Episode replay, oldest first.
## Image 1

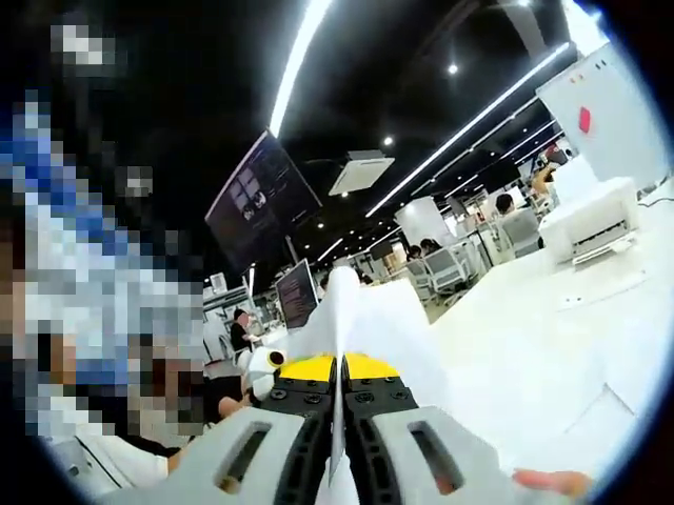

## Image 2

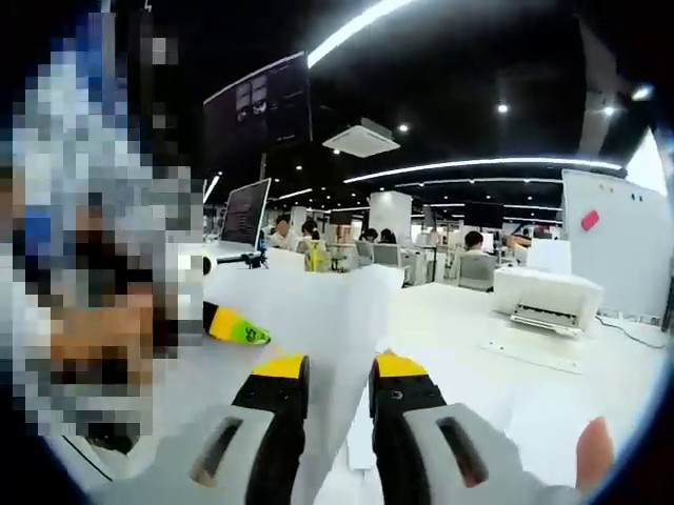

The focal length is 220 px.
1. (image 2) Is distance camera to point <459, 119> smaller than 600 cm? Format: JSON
{"answer": true}
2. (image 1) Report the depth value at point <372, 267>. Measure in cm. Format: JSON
{"answer_cm": 499.9}
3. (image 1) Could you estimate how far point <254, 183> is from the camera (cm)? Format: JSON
{"answer_cm": 76.2}
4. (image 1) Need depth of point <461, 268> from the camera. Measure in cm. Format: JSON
{"answer_cm": 273.0}
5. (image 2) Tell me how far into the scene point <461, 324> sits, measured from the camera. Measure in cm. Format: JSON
{"answer_cm": 51.2}
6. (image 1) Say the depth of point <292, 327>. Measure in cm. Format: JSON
{"answer_cm": 88.7}
